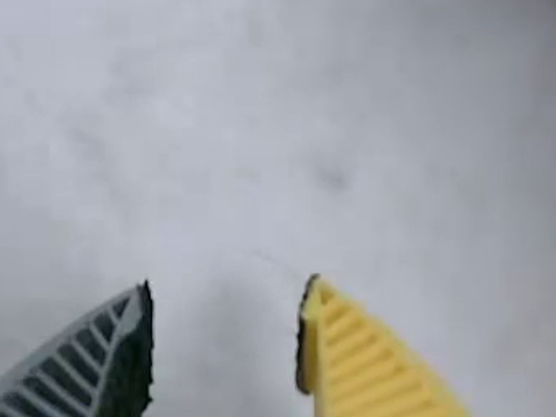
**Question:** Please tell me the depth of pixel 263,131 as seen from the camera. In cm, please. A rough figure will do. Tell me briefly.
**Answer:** In this image, the depth of pixel 263,131 is roughly 19 centimetres.

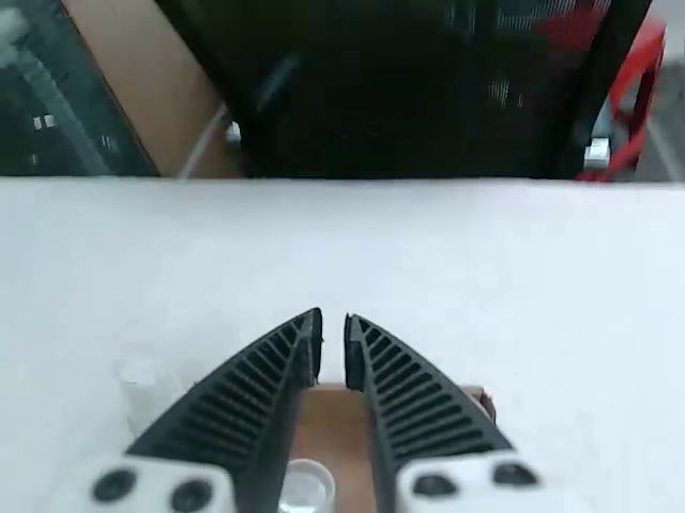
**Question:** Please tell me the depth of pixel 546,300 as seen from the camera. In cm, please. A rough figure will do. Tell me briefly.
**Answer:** In this image, the depth of pixel 546,300 is roughly 39 centimetres.

